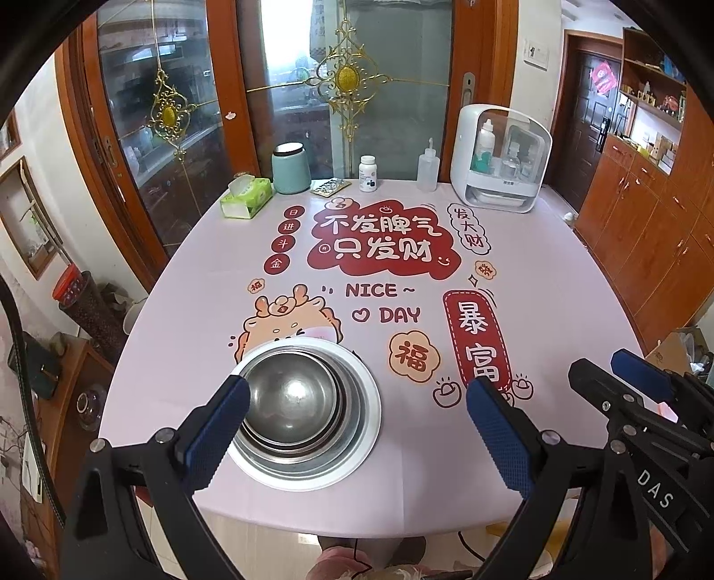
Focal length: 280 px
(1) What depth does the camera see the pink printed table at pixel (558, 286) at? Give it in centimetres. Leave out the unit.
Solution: 50.3
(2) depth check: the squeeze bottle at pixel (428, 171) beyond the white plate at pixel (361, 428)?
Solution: Yes.
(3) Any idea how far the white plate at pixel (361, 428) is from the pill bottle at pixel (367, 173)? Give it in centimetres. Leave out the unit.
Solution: 64.1
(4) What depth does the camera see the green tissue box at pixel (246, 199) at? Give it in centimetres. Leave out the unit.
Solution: 64.6
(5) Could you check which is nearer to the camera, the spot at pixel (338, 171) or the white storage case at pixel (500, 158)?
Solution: white storage case at pixel (500, 158)
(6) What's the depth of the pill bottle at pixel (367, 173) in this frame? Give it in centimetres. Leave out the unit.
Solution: 70.2
